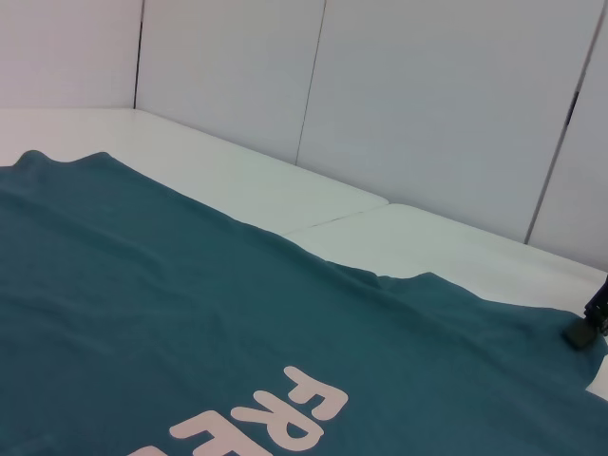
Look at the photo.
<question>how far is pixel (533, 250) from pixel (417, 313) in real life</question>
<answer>around 35.9 centimetres</answer>
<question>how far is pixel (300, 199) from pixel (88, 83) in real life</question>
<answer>around 50.2 centimetres</answer>
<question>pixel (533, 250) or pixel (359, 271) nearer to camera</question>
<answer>pixel (359, 271)</answer>
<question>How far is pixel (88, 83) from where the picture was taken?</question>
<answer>around 102.9 centimetres</answer>
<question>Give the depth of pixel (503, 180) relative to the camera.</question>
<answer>around 78.2 centimetres</answer>
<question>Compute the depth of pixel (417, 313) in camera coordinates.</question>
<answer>around 46.4 centimetres</answer>
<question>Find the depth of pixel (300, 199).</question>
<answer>around 77.3 centimetres</answer>
